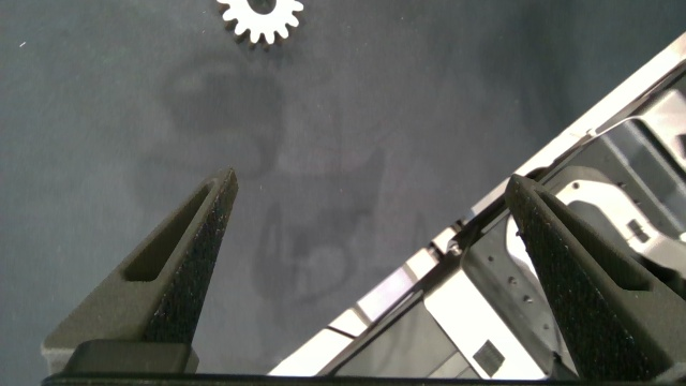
Q1. what depth is the spot at <105, 180> at
Answer in centimetres.
A1. 19.3 cm.

Q2. The spot at <366, 147> — depth? Answer in centimetres.
A2. 23.9 cm.

Q3. What's the distance from my viewpoint to the spot at <160, 31>? Answer in centimetres.
A3. 18.2 cm.

Q4. So how far away from us is the spot at <447, 296> in this picture? Answer in centimetres.
A4. 34.3 cm.

Q5. Next, the distance between the spot at <105, 180> and the spot at <366, 147>. Answer in centimetres.
A5. 15.8 cm.

Q6. closer one? the spot at <632, 205> / the spot at <158, 45>
A6. The spot at <158, 45>.

Q7. Tell me how far into the scene the spot at <16, 223> sits, measured from the camera. Answer in centimetres.
A7. 18.5 cm.

